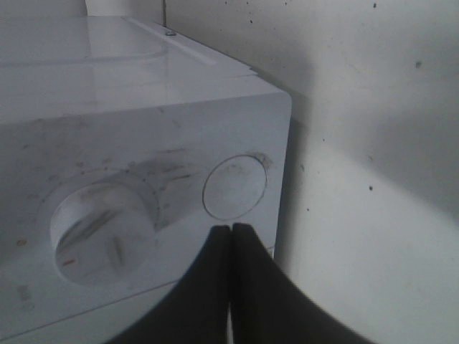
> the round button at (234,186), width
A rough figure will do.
0.04 m
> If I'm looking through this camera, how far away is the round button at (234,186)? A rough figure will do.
0.17 m
